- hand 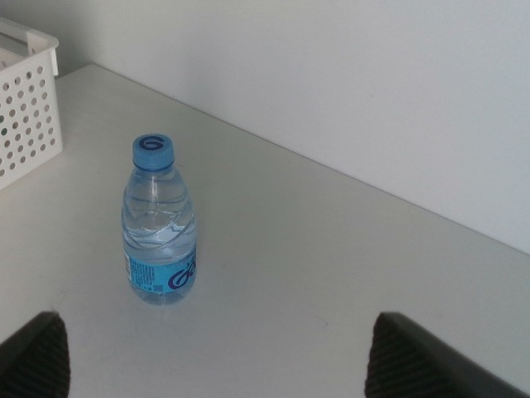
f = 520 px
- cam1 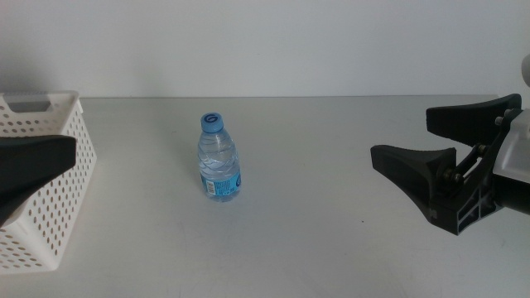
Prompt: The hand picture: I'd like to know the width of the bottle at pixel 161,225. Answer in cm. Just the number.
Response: 6.5

